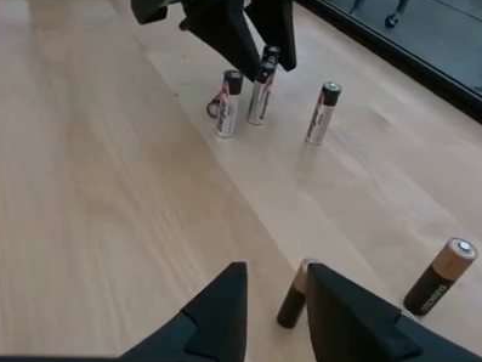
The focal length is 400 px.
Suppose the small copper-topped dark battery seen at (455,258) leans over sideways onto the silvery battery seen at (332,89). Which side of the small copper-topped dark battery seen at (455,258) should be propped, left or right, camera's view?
left
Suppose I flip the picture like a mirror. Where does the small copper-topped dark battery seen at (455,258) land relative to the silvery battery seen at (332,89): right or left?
left
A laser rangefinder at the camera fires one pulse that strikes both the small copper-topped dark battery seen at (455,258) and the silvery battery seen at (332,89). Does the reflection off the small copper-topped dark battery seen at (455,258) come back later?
no
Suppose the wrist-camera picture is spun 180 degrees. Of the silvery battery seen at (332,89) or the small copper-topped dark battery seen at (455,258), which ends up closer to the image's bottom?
the silvery battery
